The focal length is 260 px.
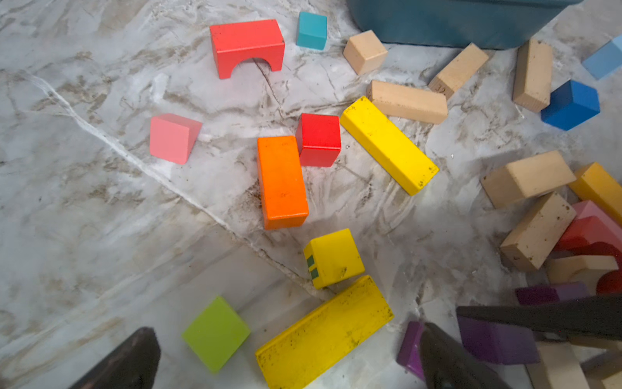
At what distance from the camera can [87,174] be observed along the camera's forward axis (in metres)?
0.17

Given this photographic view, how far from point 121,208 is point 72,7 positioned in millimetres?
187

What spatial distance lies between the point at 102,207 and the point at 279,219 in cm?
12.2

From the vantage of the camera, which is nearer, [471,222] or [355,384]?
[355,384]

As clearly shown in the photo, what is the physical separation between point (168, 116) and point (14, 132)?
10.6 centimetres

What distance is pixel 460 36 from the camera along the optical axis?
0.28 metres

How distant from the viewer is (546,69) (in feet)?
0.99

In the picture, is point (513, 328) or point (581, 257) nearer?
point (513, 328)

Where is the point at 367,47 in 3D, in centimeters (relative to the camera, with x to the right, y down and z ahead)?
(5.2, -12.9, 24.6)

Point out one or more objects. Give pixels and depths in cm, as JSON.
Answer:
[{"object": "yellow bar", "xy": [323, 338], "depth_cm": 16.2}, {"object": "green block", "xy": [216, 334], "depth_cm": 15.2}]

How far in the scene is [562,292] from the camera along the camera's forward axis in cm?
20.0

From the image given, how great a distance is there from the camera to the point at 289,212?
169mm

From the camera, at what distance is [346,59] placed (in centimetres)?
26.1

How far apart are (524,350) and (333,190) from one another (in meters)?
0.15

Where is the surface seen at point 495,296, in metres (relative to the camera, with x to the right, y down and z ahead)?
(0.141, 0.073, 0.216)

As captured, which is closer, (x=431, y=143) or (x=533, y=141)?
(x=431, y=143)

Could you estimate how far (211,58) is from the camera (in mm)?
226

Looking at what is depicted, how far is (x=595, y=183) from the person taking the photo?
260 millimetres
